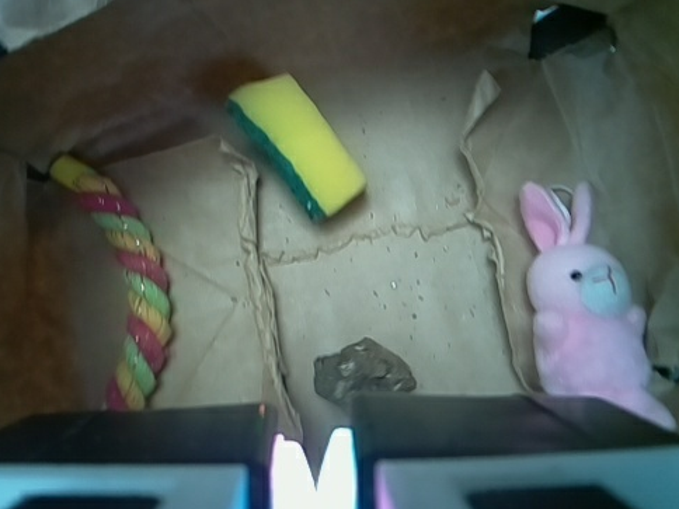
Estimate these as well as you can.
Report the depth value at point column 306, row 389.
Answer:
20.9 centimeters
Compared with point column 617, row 366, is point column 578, row 146 closer to the camera?
Answer:
no
depth from camera for point column 676, row 241
Answer:
19.7 centimeters
distance from point column 617, row 366 to point column 150, row 295?
Answer:
19.0 centimeters
Please report the distance between the lens and point column 150, row 295.
Answer:
19.8 centimeters
What distance separates point column 352, row 20 from the camera?
Answer:
20.3 centimeters
